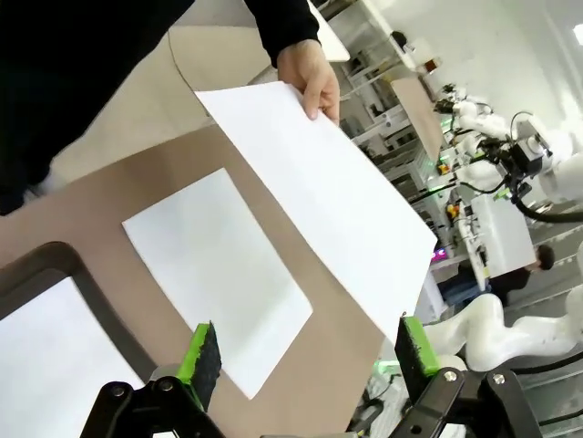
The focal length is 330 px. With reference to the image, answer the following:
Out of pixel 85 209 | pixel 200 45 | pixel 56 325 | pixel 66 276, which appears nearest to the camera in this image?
pixel 56 325

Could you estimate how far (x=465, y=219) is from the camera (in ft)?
7.814

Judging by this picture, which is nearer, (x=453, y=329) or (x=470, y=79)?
(x=453, y=329)

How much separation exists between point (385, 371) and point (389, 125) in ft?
5.215

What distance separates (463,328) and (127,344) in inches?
34.44

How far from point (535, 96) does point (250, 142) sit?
5.381m

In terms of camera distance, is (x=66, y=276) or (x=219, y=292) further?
(x=219, y=292)

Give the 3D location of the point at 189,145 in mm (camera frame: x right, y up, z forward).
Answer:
(-156, 118, 494)

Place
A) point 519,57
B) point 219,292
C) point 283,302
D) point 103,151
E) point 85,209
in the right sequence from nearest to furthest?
point 85,209 < point 219,292 < point 283,302 < point 103,151 < point 519,57

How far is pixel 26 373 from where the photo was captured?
0.222 metres

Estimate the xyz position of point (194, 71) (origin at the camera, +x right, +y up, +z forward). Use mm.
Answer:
(-594, 935, 1870)

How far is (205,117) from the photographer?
5.924 feet

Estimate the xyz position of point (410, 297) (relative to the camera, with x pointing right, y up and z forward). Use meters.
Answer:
(0.129, -0.082, 0.326)

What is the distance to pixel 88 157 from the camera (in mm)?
1212

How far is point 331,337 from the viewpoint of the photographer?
23.25 inches

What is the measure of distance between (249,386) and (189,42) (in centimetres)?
215.8

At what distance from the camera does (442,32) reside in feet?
12.933

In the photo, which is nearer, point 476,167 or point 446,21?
point 476,167

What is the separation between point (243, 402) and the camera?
40.4 cm

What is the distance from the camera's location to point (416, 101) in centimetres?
230.5

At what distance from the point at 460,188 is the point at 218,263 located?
95.85 inches

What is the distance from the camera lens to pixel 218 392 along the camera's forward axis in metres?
0.383

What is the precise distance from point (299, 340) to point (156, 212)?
308 mm
